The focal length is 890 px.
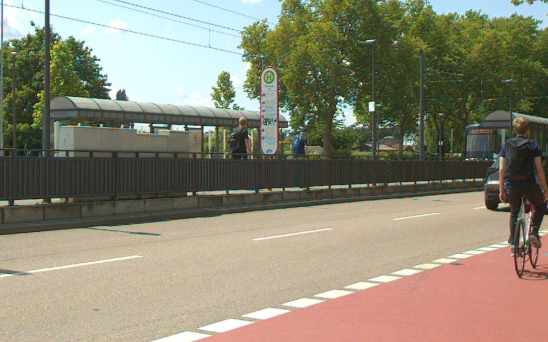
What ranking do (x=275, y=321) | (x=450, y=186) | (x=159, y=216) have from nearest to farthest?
(x=275, y=321), (x=159, y=216), (x=450, y=186)

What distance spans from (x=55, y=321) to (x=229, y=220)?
35.3 feet

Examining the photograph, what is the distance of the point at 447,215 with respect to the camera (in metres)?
21.3

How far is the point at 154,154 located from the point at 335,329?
12.0m

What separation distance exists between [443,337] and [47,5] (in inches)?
444

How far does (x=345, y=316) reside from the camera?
26.5 ft

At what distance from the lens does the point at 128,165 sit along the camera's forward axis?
1802 cm

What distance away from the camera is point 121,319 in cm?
769

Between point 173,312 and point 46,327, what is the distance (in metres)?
1.22

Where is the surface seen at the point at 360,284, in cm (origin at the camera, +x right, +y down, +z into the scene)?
(96, 120, 1008)

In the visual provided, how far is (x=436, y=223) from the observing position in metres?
18.8

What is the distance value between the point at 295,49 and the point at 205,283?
2673 inches

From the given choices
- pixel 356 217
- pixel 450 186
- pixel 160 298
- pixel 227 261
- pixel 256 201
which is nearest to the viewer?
pixel 160 298

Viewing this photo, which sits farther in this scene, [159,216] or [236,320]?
[159,216]

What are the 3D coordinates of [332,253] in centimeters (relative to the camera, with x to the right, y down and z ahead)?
(84, 113, 1295)

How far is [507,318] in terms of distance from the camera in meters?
8.31

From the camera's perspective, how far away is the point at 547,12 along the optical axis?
27.7 meters

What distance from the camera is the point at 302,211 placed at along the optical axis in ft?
68.9

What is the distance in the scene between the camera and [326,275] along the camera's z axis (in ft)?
35.0

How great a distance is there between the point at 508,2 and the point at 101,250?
3874cm

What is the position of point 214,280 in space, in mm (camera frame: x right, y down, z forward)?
(-676, 1163, 10012)

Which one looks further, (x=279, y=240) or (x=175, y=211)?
(x=175, y=211)

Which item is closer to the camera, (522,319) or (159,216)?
(522,319)
